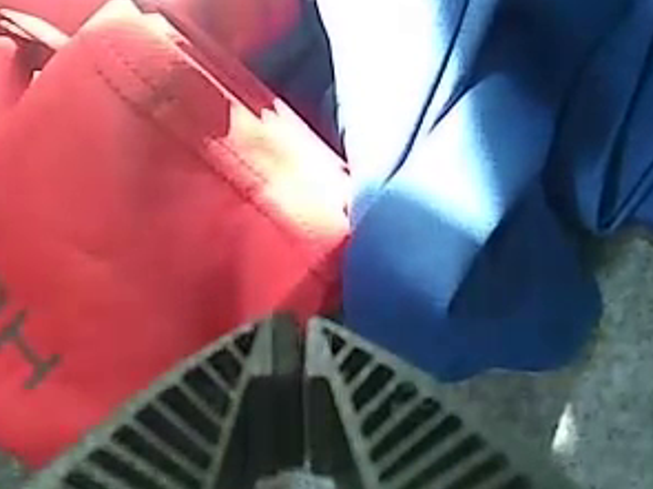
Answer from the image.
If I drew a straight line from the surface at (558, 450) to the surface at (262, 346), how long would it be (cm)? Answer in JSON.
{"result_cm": 18.0}
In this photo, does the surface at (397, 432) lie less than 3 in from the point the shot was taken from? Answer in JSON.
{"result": false}
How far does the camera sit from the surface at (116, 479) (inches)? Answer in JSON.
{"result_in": 4.0}
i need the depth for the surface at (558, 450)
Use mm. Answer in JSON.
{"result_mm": 287}
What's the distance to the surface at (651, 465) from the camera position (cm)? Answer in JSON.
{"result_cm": 28.0}
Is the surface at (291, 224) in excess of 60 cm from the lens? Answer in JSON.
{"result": false}
